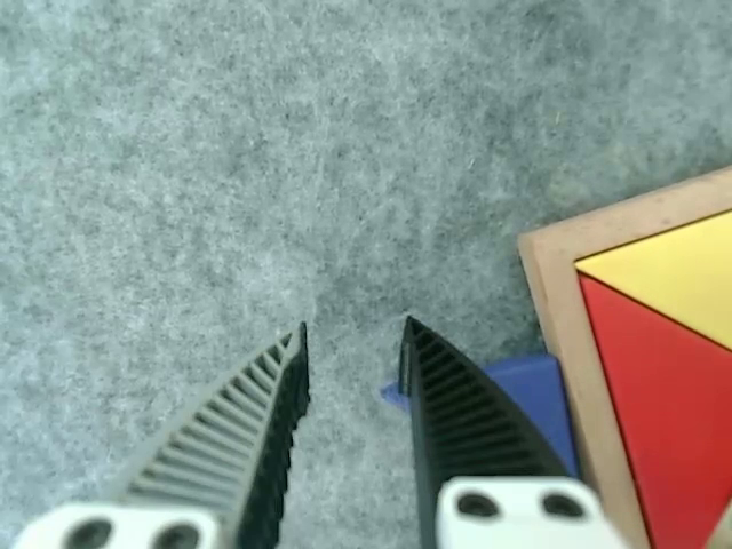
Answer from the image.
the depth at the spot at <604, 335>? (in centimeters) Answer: 13.5
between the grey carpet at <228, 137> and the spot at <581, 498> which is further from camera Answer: grey carpet at <228, 137>
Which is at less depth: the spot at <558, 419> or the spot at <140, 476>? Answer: spot at <140, 476>
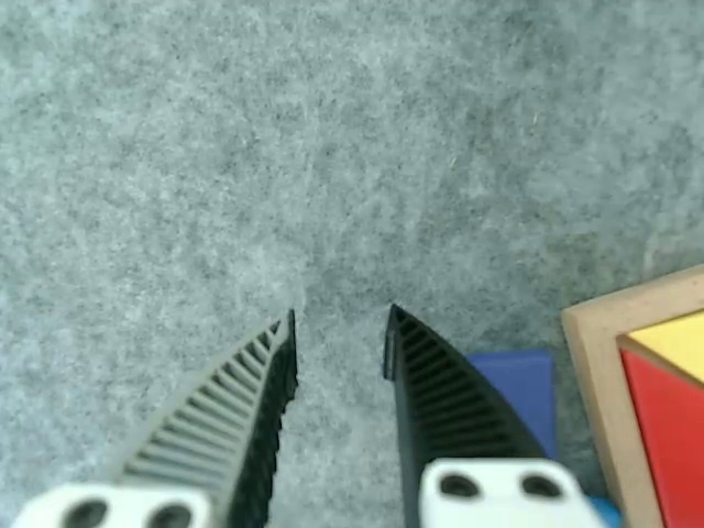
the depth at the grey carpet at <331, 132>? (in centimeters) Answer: 13.8
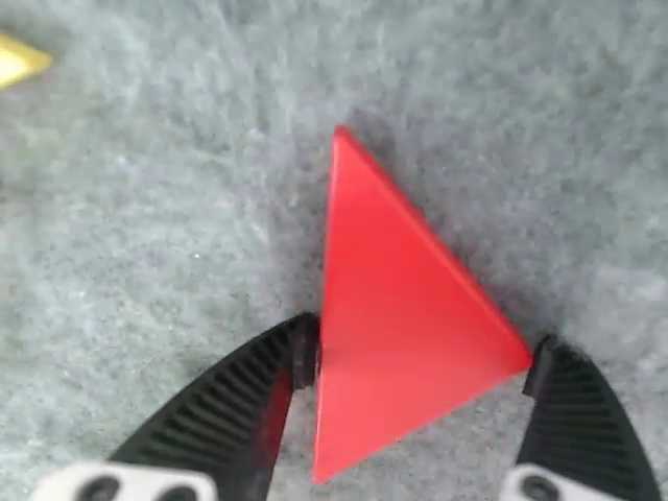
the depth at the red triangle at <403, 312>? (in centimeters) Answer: 10.6
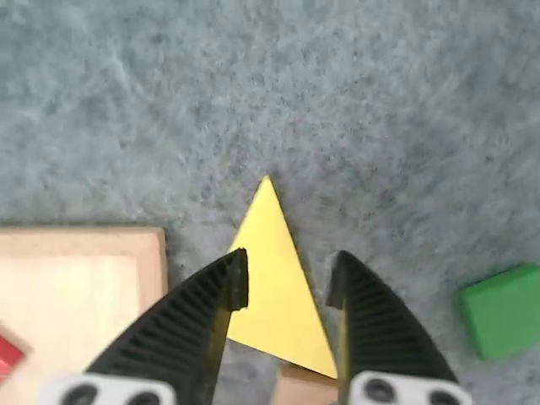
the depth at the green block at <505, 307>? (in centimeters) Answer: 16.5
